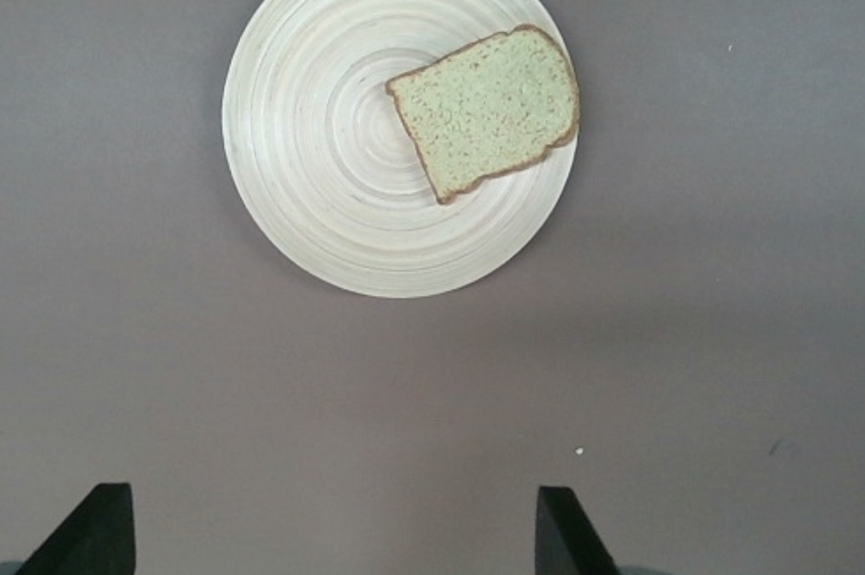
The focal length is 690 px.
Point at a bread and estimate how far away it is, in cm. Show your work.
Pixel: (484, 112)
Opposite edges: (414, 143), (572, 72)
Size in pixels = √((572 − 414)² + (143 − 72)²) = 173 px
Physical size ≈ 14.2 cm
Depth = focal length × physical size / size in pixels = 690 × 14.2 / 173 = 56.6 cm
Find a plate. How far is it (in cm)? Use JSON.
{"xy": [327, 173], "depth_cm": 61.9}
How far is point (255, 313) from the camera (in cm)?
65.5
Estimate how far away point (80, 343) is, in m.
0.665
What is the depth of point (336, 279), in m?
0.624
